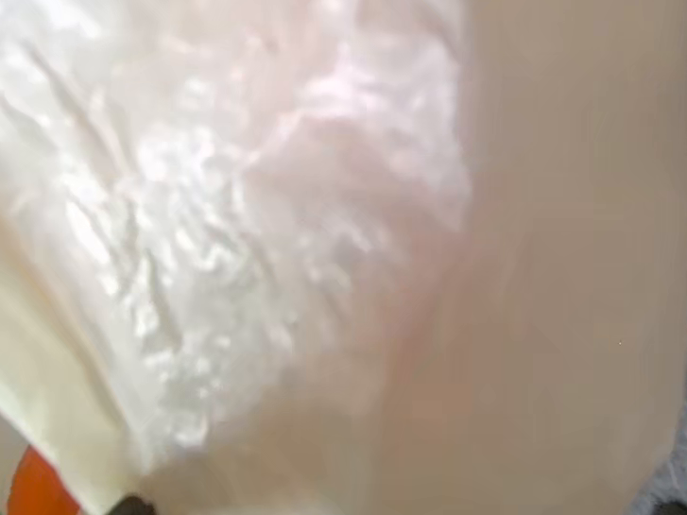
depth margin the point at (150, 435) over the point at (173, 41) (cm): 2.8
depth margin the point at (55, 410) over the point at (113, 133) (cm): 2.1
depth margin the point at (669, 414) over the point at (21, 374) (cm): 5.6
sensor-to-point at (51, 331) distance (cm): 7.6
